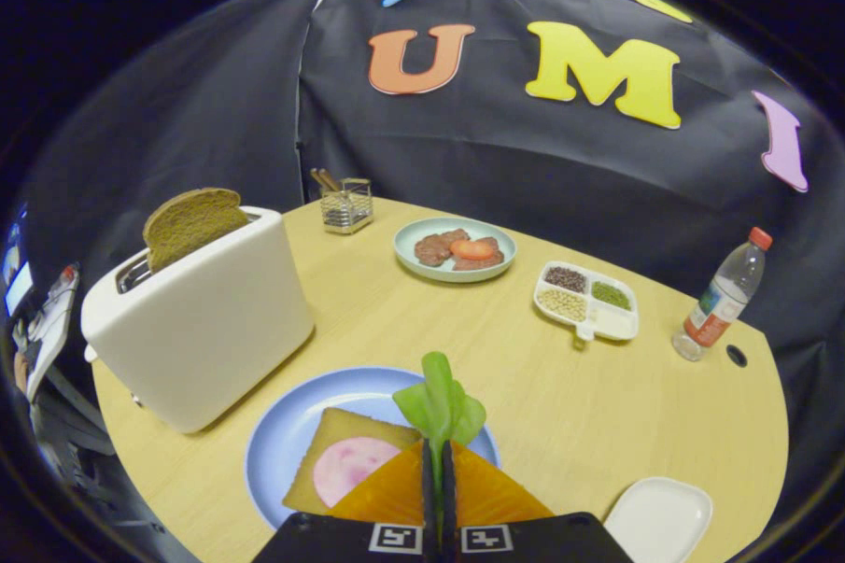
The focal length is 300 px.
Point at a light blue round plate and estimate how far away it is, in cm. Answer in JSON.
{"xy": [429, 226], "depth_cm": 53.2}
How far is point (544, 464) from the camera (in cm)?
22.3
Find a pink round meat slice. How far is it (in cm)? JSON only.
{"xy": [355, 457], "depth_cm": 18.7}
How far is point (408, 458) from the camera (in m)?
0.12
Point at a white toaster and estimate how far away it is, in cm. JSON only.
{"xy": [193, 326], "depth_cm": 16.8}
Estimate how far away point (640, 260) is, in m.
0.59
